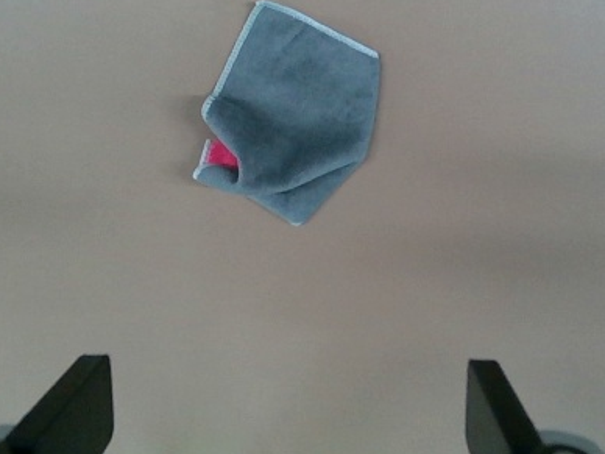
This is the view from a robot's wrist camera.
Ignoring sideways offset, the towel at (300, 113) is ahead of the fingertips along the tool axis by 41.7 centimetres.
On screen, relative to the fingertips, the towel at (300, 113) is higher.
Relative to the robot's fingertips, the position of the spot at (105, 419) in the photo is lower.
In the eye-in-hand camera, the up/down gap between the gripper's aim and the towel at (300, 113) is 4.9 centimetres up.
